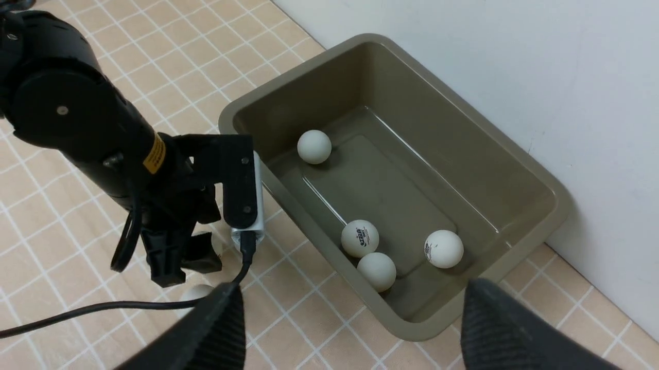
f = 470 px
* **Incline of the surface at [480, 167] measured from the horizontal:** 80°
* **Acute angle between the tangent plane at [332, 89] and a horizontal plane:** 79°
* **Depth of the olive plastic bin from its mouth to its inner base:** 9cm
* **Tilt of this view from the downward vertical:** 31°
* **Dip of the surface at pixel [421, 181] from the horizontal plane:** 1°
